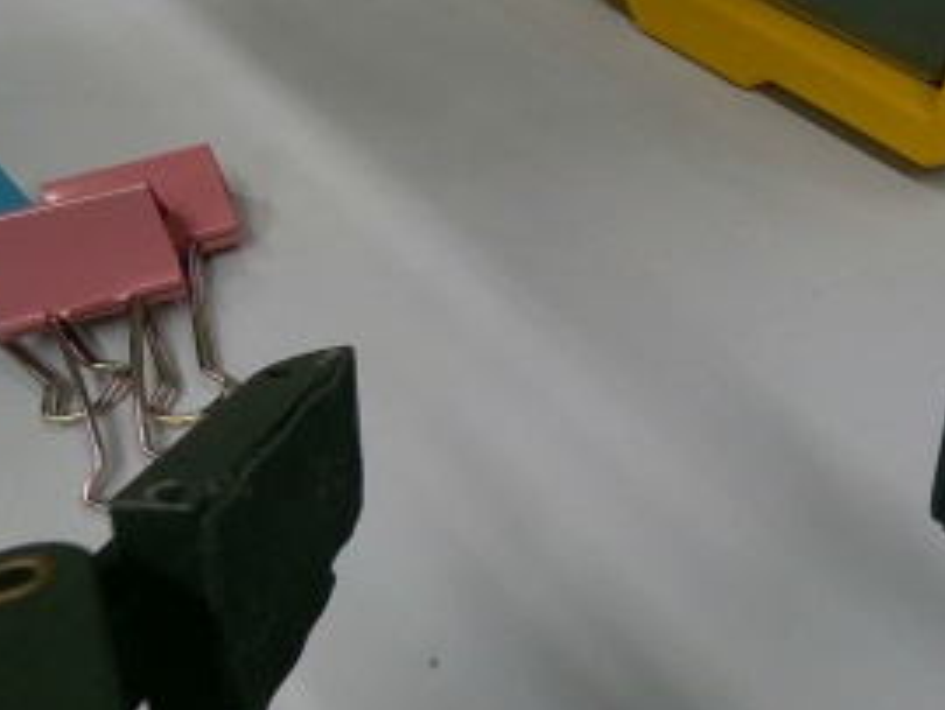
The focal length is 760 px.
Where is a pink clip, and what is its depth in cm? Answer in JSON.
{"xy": [64, 257], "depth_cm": 17.7}
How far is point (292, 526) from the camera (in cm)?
7.8
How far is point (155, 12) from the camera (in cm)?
28.0
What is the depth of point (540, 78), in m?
0.260
